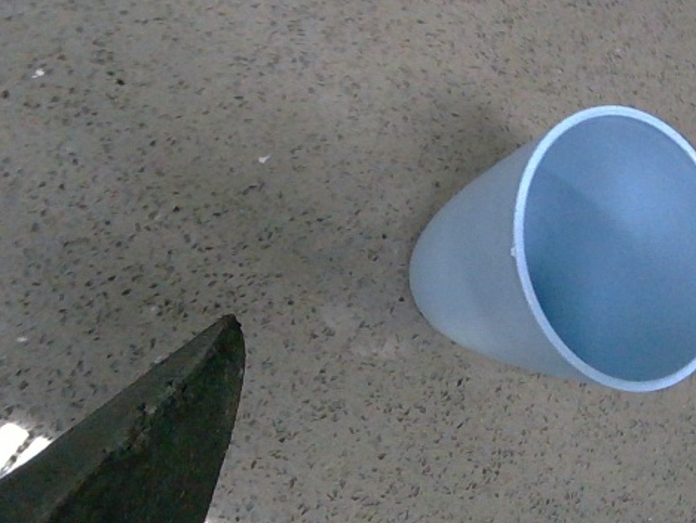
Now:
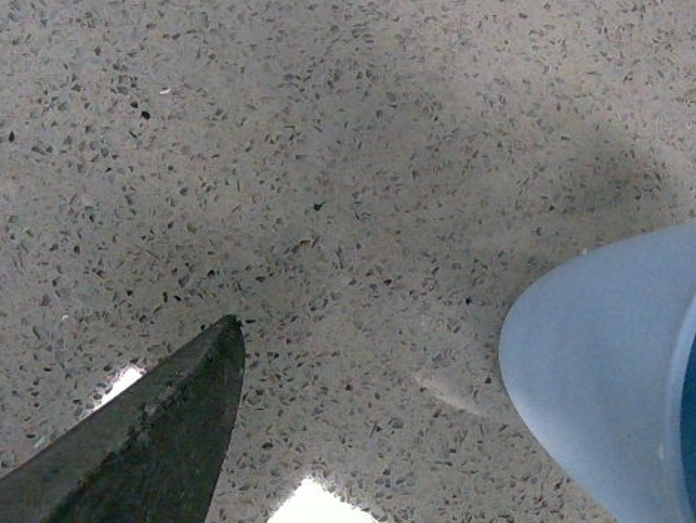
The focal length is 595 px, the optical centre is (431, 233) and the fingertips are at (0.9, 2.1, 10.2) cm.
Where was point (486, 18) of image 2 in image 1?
[392, 22]
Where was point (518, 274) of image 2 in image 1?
[422, 216]
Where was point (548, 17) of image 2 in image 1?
[439, 23]
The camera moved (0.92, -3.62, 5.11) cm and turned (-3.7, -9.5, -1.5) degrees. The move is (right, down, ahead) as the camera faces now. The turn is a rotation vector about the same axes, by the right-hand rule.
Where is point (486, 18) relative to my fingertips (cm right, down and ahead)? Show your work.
Match in image 1: (392, 22)
Lens distortion: small
Corrected for the turn = (392, 22) rotated by (3.7, 9.5, 1.5) degrees = (497, -23)
Shift in y = -23 - 18 = -41 px
Pixels from centre = -23 - 233 = -256 px
Depth = (focal length · move down - pixels from centre · move ahead) / shift = (595 · (-3.62) - (-256) · 5.11) / (-41) = (-2153.9 - (-1308.16)) / (-41) = -845.74 / (-41) = 20.6 cm
Right of the camera = (x - centre x) · depth / focal length = (486 - 431) · 20.6 / 595 = 1.9 cm
Down from the camera = (y - centre y) · depth / focal length = (18 - 233) · 20.6 / 595 = -7.4 cm
From the fingertips = (right, down, depth) - fingertips = (1.9, -7.4, 20.6) - (0.9, 2.1, 10.2) = (1.0, -9.5, 10.4) cm
Between the fingers? no
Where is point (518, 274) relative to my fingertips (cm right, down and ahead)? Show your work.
Match in image 1: (422, 216)
Lens distortion: small
Corrected for the turn = (422, 216) rotated by (3.7, 9.5, 1.5) degrees = (522, 178)
Shift in y = 178 - 274 = -96 px
Pixels from centre = 178 - 233 = -55 px
Depth = (focal length · move down - pixels from centre · move ahead) / shift = (595 · (-3.62) - (-55) · 5.11) / (-96) = (-2153.9 - (-281.05)) / (-96) = -1872.85 / (-96) = 19.5 cm
Right of the camera = (x - centre x) · depth / focal length = (518 - 431) · 19.5 / 595 = 2.9 cm
Down from the camera = (y - centre y) · depth / focal length = (274 - 233) · 19.5 / 595 = 1.3 cm
From the fingertips = (right, down, depth) - fingertips = (2.9, 1.3, 19.5) - (0.9, 2.1, 10.2) = (2.0, -0.8, 9.3) cm
Between the fingers? no
